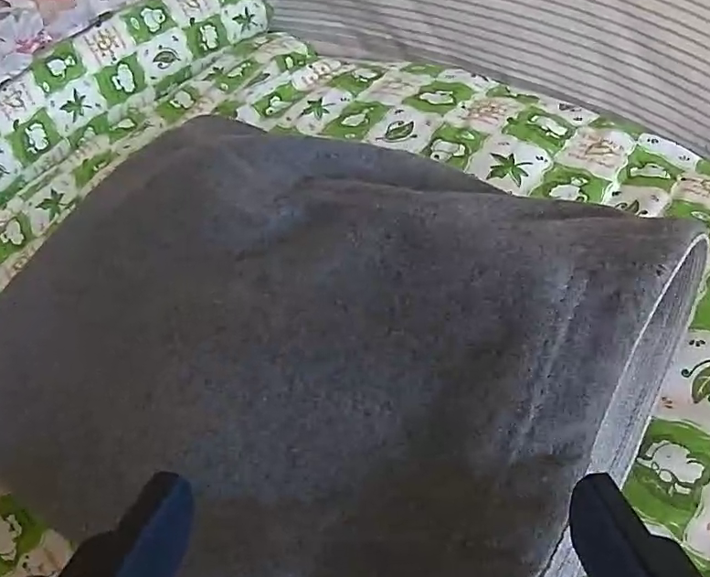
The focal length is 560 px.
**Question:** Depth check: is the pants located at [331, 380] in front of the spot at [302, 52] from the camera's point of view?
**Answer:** Yes.

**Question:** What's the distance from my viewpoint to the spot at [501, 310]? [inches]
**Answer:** 6.5 in.

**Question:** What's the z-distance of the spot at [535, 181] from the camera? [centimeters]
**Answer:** 30.4 cm.

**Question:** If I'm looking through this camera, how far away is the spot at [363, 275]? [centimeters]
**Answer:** 18.7 cm.

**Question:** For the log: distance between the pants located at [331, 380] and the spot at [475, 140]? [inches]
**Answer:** 8.3 in.

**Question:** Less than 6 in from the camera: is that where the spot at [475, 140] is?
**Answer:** No.

